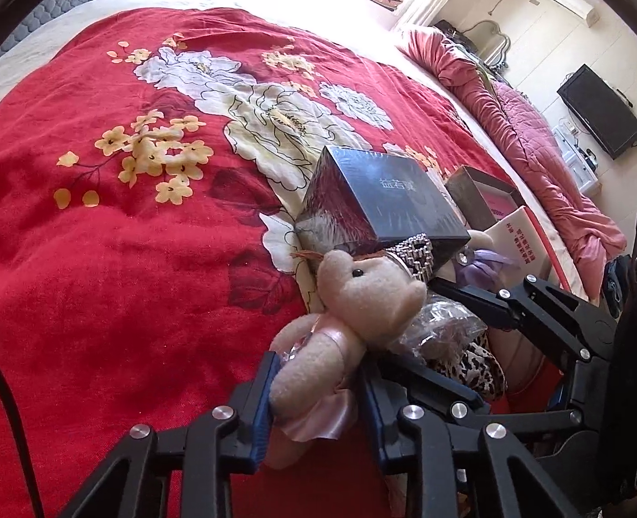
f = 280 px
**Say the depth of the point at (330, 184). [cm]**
Maybe 15.3 centimetres.

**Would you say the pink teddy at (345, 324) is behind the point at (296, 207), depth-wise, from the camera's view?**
No

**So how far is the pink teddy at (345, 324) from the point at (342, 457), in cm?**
It comes to 7.6 centimetres.

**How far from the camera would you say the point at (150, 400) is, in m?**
0.098 metres from the camera.

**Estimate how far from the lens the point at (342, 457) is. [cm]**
Somewhere near 11.6 centimetres.

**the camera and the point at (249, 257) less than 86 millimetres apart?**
No

